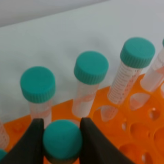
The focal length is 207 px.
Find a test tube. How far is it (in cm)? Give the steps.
Location: (62, 140)
Edge pixels: (42, 141), (82, 141)
Size in pixels = 82 − 42 = 40 px
Physical size ≈ 2.0 cm
Depth = focal length × physical size ÷ size in pixels = 207 × 2.0 ÷ 40 = 10.3 cm
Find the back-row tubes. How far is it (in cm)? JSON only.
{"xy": [37, 85], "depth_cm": 11.1}
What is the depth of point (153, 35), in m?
0.303
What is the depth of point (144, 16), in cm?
32.5
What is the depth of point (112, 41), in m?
0.294
